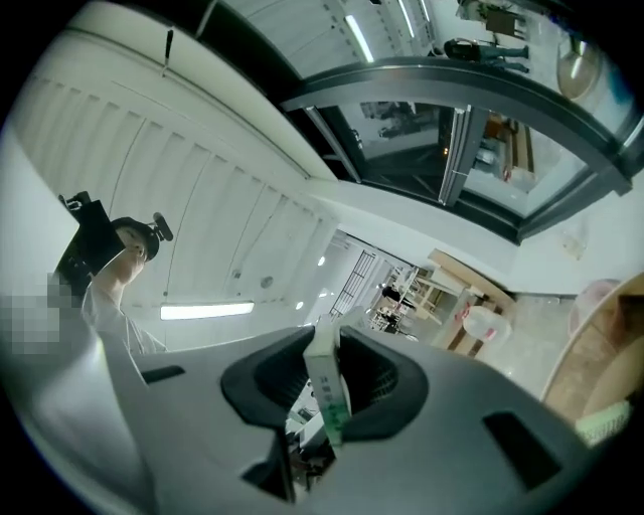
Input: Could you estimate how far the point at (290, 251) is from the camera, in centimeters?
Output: 253.3 centimeters, roughly.
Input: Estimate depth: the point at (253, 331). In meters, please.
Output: Roughly 2.611 meters from the viewpoint.
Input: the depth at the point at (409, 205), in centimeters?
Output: Its depth is about 112.5 centimeters.
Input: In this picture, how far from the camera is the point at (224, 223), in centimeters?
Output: That's 149.0 centimeters.
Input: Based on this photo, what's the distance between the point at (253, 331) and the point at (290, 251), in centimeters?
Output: Close to 176.9 centimeters.
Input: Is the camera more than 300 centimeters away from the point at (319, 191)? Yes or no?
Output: no
